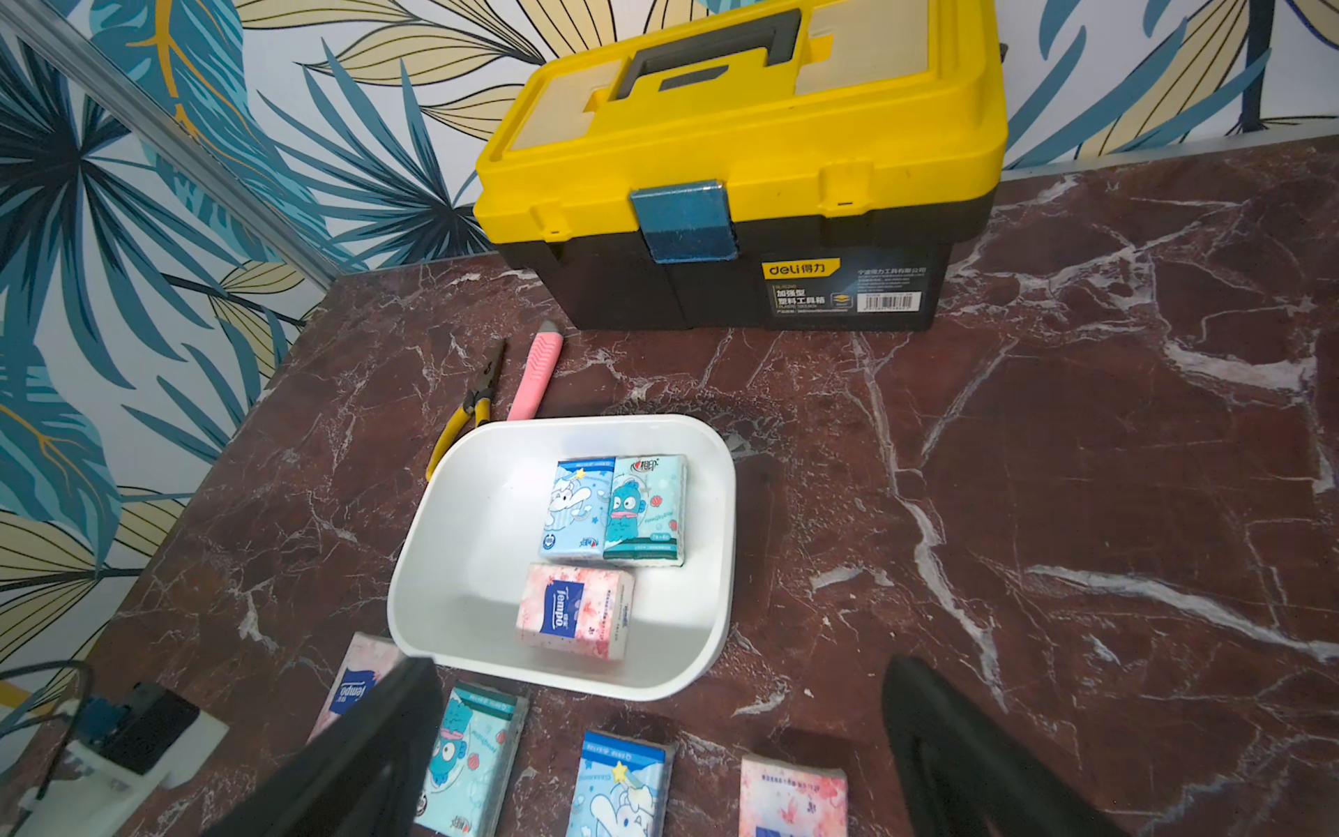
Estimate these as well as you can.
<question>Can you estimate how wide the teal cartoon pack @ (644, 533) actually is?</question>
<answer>5.5 centimetres.</answer>
